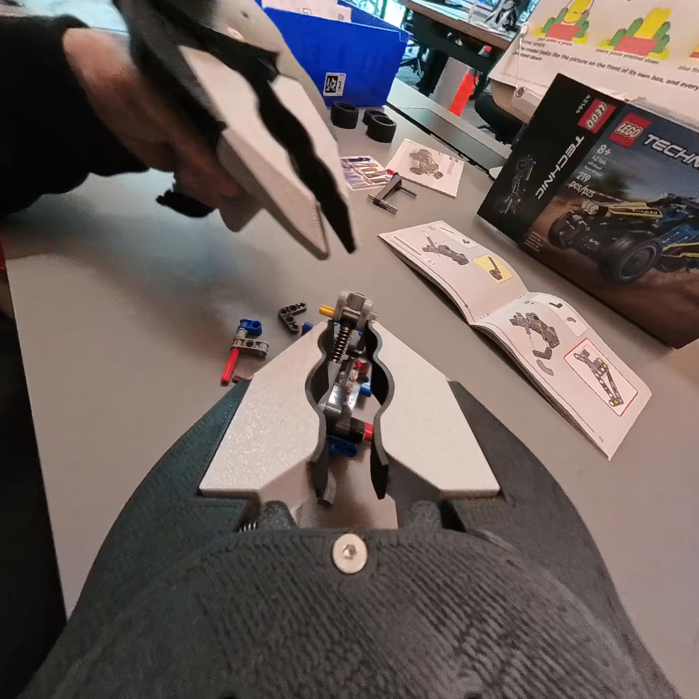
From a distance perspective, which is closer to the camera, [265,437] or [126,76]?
[265,437]

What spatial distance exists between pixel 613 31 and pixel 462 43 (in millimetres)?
2045

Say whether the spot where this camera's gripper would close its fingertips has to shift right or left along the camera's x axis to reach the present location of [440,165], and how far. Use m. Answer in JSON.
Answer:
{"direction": "right", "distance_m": 0.138}

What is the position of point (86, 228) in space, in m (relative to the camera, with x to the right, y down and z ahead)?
(-0.203, -0.093, 0.226)

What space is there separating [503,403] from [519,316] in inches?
3.47

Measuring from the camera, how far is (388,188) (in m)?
0.349

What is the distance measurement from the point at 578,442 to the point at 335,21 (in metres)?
0.590

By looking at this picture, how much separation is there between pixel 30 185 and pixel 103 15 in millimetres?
640

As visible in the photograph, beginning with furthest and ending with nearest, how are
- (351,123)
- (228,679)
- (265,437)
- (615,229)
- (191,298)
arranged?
(351,123), (615,229), (191,298), (265,437), (228,679)

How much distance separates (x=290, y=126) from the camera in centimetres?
15.4

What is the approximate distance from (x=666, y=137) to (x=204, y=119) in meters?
0.349

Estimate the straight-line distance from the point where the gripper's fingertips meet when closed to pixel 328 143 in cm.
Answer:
9.8

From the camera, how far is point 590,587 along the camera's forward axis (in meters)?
0.049

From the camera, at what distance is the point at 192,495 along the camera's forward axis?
0.204 ft

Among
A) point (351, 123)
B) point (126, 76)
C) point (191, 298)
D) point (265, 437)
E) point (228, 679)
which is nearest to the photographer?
point (228, 679)

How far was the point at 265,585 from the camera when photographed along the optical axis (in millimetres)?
46

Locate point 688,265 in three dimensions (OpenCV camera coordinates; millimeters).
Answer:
(304, -75, 262)

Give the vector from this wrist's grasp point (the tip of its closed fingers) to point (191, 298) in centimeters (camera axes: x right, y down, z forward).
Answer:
(-11.3, -2.2, 5.7)

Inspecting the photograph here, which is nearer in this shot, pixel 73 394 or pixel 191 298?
pixel 73 394

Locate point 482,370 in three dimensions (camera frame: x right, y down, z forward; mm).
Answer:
(104, 17, 229)

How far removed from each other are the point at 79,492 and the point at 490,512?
17.2cm

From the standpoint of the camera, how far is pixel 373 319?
0.146 m

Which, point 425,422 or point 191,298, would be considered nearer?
point 425,422

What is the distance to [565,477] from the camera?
0.626ft

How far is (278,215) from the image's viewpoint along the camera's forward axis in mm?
135

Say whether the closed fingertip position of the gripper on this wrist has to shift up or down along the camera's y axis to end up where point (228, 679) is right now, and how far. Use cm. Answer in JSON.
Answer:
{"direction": "down", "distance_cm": 5.7}

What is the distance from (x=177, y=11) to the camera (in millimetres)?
124
